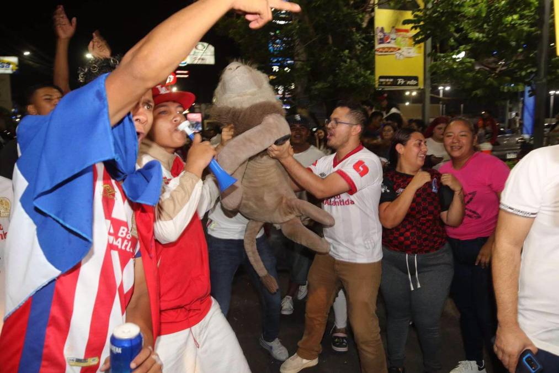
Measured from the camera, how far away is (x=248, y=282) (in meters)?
6.06

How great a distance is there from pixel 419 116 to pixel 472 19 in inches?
1084

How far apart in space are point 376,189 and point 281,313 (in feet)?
7.58

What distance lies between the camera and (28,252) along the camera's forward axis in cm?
121

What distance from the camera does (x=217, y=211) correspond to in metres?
3.89

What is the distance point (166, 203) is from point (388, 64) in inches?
317

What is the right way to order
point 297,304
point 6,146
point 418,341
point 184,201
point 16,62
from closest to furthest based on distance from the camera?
1. point 184,201
2. point 6,146
3. point 418,341
4. point 297,304
5. point 16,62

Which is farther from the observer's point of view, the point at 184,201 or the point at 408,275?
the point at 408,275

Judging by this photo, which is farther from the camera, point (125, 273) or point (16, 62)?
point (16, 62)

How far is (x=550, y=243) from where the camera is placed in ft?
6.79

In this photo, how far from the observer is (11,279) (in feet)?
4.09

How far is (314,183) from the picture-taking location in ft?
11.2

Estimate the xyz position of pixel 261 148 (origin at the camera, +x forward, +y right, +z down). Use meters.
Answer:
(2.97, -0.12, -0.26)

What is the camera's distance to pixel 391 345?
361 cm

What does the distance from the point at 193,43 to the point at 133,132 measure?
35cm

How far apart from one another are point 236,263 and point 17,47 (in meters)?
27.7

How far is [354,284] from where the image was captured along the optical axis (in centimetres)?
351

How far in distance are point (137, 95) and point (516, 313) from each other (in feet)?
6.87

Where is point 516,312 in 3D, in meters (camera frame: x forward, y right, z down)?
(2.16, 1.21, 0.64)

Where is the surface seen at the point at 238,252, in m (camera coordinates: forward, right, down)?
(3.86, -0.37, 0.60)

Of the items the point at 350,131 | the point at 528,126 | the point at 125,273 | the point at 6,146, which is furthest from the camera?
the point at 528,126

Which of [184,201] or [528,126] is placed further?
[528,126]

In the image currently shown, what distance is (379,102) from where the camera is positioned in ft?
35.8
